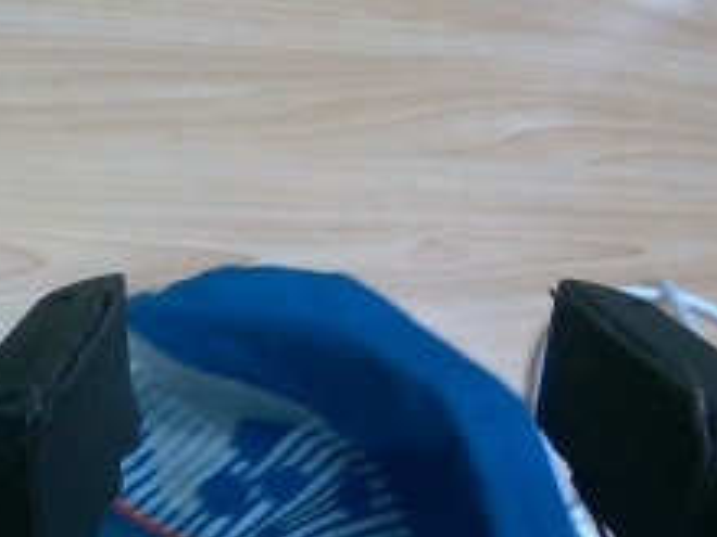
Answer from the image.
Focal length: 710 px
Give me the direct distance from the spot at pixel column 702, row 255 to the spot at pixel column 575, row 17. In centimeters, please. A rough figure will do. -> 15
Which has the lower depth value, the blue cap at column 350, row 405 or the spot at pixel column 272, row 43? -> blue cap at column 350, row 405
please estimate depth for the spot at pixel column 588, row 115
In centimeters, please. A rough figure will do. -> 36
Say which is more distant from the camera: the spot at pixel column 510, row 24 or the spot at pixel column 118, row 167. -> spot at pixel column 510, row 24
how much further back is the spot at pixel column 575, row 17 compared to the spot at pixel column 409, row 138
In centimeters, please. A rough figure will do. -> 9
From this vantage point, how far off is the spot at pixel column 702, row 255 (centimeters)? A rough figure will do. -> 34
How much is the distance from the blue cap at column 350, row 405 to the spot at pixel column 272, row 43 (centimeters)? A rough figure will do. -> 21
